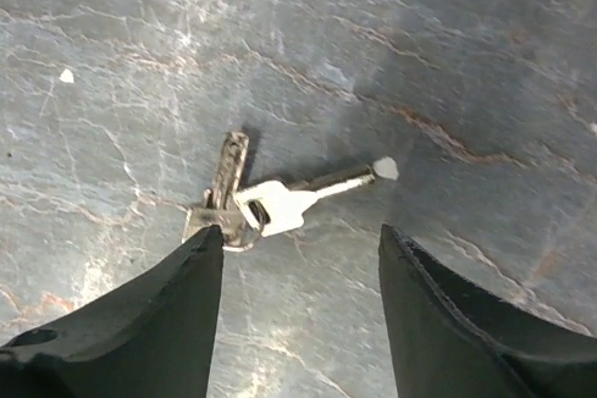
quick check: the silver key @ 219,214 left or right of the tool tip Left
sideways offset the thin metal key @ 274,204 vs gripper Left: 0.8 cm
